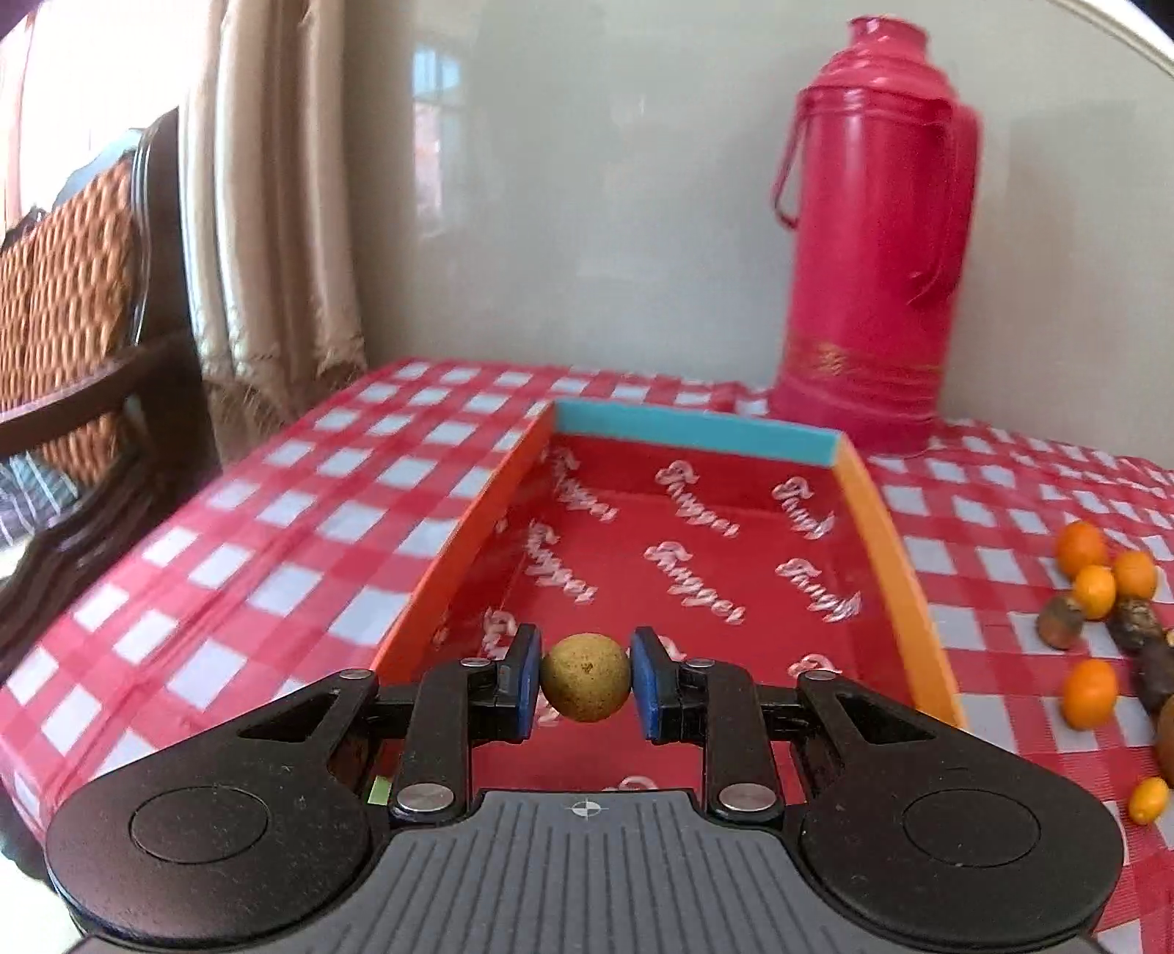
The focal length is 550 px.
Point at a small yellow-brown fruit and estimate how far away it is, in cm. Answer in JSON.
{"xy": [585, 677], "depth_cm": 11.9}
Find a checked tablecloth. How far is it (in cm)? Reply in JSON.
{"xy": [243, 558], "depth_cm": 26.2}
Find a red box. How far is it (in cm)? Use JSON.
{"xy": [866, 514], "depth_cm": 22.6}
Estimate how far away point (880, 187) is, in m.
0.290
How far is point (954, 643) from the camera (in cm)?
21.7
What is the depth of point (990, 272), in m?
0.402
